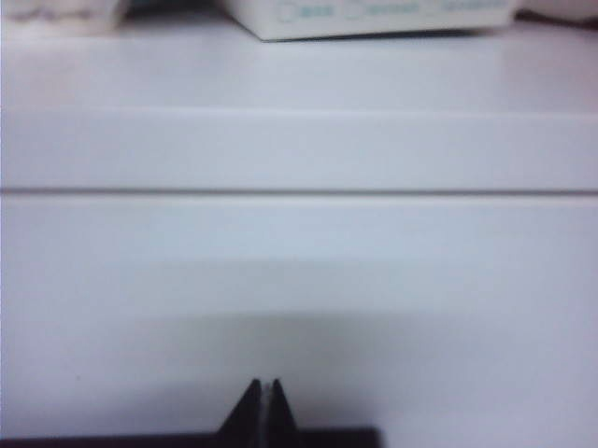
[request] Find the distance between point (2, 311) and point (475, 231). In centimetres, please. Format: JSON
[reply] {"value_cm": 11.5}
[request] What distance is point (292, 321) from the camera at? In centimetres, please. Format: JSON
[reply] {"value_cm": 12.0}
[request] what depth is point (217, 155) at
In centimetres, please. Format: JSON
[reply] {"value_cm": 8.9}
